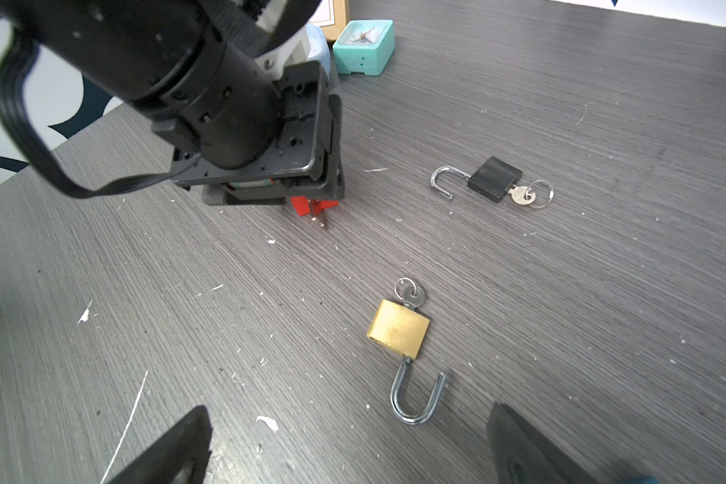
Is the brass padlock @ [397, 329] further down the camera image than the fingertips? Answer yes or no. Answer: No.
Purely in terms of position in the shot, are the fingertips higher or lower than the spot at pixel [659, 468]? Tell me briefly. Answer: The fingertips are higher in the shot.
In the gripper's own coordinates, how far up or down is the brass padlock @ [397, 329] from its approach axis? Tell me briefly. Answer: The gripper should go 3.9 centimetres down.
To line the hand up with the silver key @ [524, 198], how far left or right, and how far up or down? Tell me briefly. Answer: 13.7 centimetres right and 2.5 centimetres up, roughly.
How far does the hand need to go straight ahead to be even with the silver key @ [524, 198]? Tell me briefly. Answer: 15.5 centimetres more.
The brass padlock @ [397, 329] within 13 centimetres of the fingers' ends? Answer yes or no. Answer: yes
